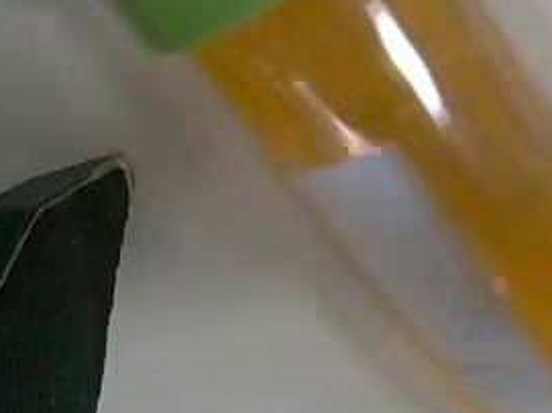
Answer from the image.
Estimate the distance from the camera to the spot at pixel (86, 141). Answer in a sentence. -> The spot at pixel (86, 141) sits 10.8cm from the camera.
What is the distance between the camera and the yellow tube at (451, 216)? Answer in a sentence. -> The yellow tube at (451, 216) appears at a camera distance of 9.2cm.
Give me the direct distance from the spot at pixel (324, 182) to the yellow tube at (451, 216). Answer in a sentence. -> The yellow tube at (451, 216) lies at a distance from the spot at pixel (324, 182) of about 1.5cm.
